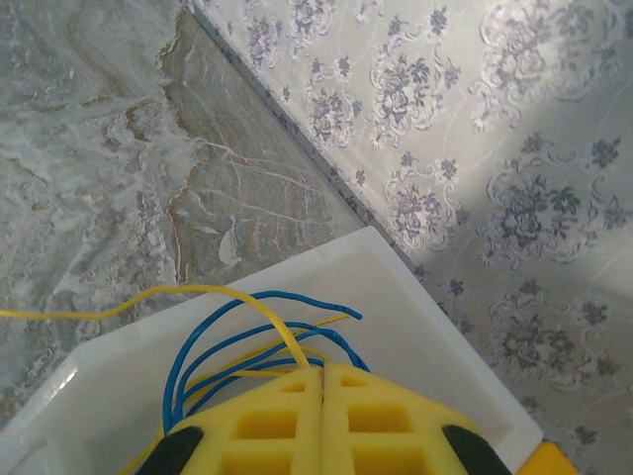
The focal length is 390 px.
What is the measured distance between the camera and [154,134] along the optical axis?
30.9 centimetres

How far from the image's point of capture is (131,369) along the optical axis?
143mm

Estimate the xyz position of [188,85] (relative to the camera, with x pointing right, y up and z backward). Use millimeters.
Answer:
(-120, 141, -357)

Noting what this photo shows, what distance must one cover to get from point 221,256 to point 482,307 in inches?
7.18

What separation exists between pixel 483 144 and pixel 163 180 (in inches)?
8.64

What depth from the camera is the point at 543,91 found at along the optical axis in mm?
193

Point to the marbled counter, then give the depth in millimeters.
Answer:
[99,148], 285 millimeters

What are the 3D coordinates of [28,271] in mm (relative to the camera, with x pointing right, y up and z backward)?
(-166, -19, -219)

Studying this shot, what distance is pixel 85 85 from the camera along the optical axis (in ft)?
1.053

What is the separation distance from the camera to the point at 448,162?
0.821 ft

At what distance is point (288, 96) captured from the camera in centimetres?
36.5

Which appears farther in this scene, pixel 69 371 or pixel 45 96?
pixel 45 96

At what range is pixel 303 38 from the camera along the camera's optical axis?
321 mm

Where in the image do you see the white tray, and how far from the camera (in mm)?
[435, 337], 181 mm

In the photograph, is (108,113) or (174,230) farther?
(108,113)

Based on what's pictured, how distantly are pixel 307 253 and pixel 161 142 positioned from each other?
7.52 inches

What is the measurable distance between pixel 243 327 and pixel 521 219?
6.60 inches

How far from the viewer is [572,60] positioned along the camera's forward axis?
0.179m

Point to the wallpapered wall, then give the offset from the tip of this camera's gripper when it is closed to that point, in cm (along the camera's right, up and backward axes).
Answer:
[474, 119], offset (9.1, 10.5, -13.3)

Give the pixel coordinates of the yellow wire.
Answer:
[148, 294]

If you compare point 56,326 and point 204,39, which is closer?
point 56,326
